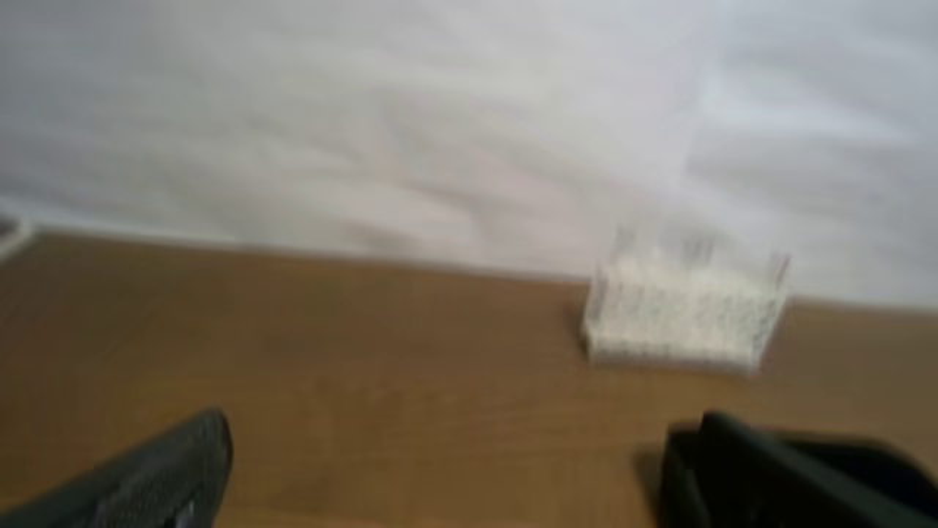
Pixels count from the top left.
Gripper needs to go left or right to reach the rack located at (682, 311)? Tell me briefly.
Right!
Ignoring left-right and up-down, how far ahead of the fingers along the approach axis is the rack located at (682, 311), in centimetres? Tell me briefly.
About 33.2 cm, forward only.
